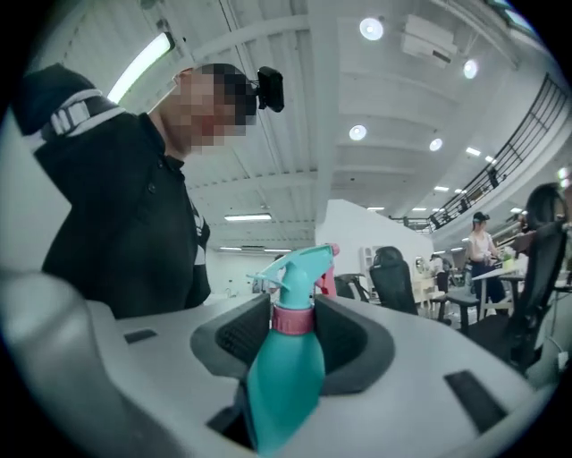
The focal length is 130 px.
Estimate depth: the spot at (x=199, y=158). About 175.4 cm
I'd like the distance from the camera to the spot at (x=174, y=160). About 26.7 cm
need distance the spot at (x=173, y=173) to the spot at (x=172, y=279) About 26.2 cm
